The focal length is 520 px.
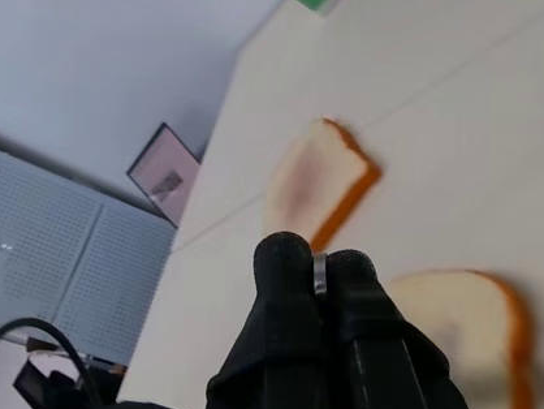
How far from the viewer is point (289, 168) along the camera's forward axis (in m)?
0.429

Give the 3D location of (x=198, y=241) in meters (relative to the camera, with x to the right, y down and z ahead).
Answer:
(-0.092, 0.047, 0.643)

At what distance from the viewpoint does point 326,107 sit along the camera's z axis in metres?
0.458

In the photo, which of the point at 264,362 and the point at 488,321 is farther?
the point at 488,321

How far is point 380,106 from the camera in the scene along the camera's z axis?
0.366 m

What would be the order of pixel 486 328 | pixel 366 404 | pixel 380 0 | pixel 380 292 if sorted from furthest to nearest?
1. pixel 380 0
2. pixel 486 328
3. pixel 380 292
4. pixel 366 404

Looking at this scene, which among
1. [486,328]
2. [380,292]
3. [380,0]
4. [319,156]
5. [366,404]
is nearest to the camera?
[366,404]

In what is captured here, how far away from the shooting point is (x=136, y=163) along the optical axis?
4.249 feet

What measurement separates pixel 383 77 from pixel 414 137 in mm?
89

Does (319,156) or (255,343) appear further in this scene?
(319,156)

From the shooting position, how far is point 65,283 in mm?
1519

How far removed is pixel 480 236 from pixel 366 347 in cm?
17.6

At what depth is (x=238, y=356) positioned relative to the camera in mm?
67

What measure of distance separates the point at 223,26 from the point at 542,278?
791mm

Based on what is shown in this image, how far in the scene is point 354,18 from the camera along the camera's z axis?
0.491 meters

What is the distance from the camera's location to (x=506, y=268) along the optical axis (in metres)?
0.204

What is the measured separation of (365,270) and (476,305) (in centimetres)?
12.9

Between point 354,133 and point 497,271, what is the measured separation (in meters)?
0.194

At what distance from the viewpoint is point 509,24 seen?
0.277 meters

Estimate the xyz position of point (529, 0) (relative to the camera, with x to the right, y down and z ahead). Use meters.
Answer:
(0.132, -0.104, 0.271)

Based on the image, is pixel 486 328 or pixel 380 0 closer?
pixel 486 328

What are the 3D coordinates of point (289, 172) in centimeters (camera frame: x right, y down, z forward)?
(1.4, -2.6, 42.6)

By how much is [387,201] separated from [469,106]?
6.8cm
